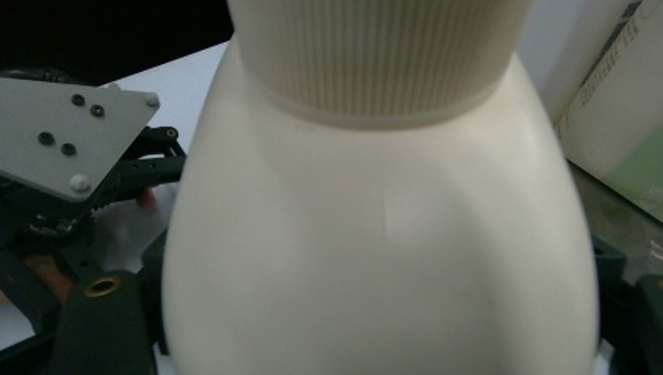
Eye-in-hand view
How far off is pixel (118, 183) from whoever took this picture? About 18.3 centimetres
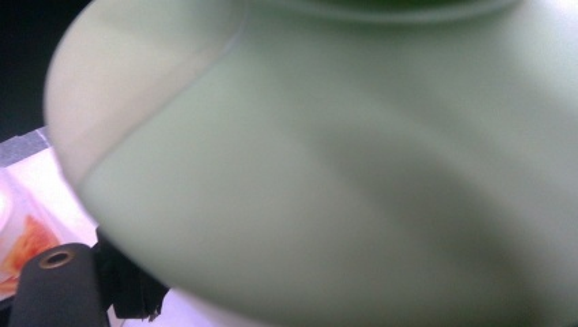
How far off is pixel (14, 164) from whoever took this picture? About 36.0 centimetres
